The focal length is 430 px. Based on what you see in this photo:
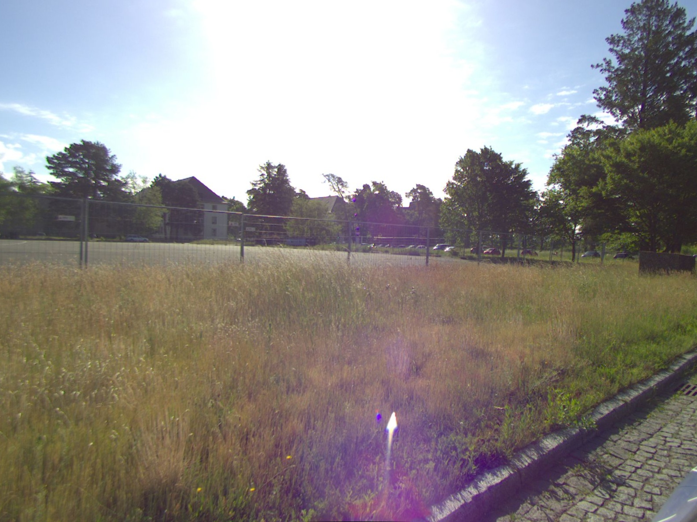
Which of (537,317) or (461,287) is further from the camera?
(461,287)

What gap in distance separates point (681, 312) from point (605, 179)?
27.7 m

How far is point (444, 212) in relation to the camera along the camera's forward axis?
162 feet

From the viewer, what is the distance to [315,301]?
6.25 m

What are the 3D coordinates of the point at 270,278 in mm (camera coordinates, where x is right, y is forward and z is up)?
(-1273, 7122, -272)

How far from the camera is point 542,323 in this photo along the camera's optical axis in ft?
20.9

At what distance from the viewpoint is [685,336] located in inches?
270

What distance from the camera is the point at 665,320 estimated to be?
7.48m

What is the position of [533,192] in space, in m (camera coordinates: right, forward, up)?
(18.41, 42.50, 6.51)

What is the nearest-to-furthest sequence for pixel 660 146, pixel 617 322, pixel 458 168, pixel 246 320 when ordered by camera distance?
1. pixel 246 320
2. pixel 617 322
3. pixel 660 146
4. pixel 458 168

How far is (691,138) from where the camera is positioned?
3007 cm

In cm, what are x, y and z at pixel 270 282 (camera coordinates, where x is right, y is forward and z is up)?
(-123, 685, -33)

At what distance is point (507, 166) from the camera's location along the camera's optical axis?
42.1 metres

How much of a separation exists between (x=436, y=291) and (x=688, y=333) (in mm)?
4301

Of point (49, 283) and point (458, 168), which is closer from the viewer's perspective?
point (49, 283)

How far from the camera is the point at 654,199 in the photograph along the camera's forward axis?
29295 millimetres

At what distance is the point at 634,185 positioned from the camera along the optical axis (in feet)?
98.9

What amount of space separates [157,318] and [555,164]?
41486 mm

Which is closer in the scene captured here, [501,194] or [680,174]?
[680,174]

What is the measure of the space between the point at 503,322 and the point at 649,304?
3.82 m

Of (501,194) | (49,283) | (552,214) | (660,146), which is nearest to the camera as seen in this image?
(49,283)

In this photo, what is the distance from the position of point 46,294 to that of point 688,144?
3791cm

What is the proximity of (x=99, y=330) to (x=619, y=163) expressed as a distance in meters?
37.0
